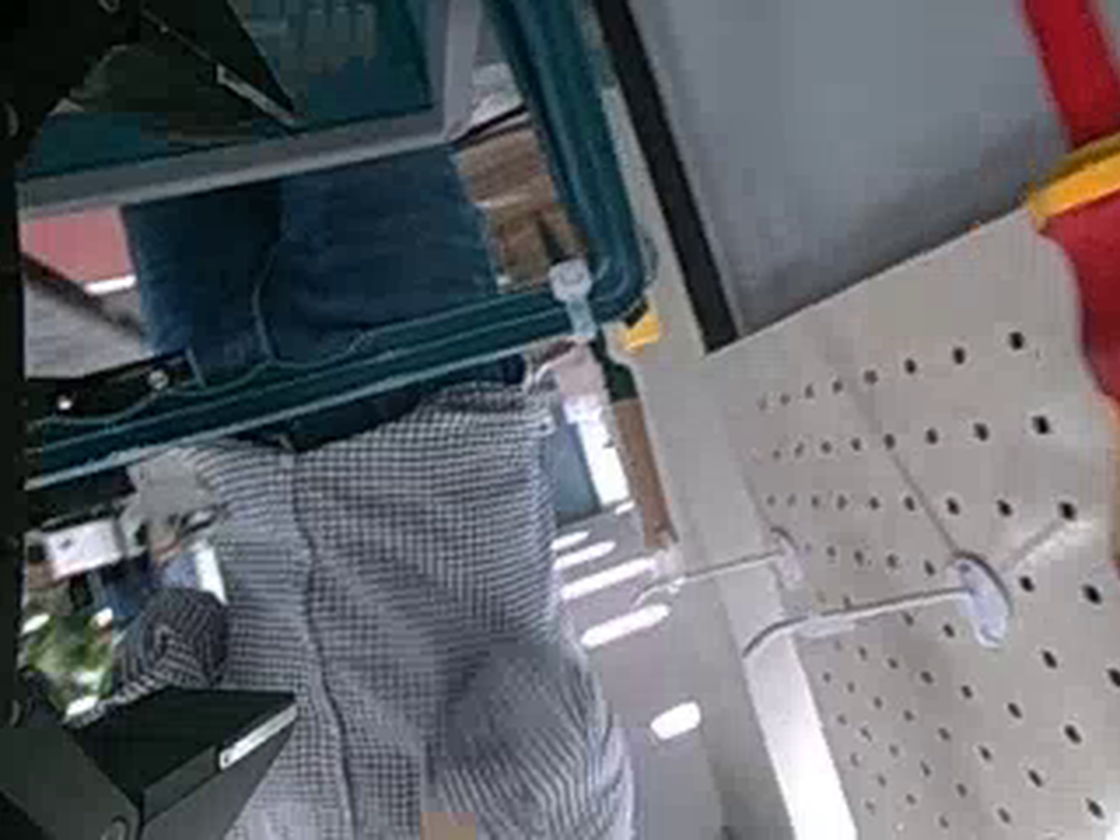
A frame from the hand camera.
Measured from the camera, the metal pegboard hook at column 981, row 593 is 296 millimetres away.
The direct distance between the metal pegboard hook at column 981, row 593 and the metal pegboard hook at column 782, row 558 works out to 186 millimetres.
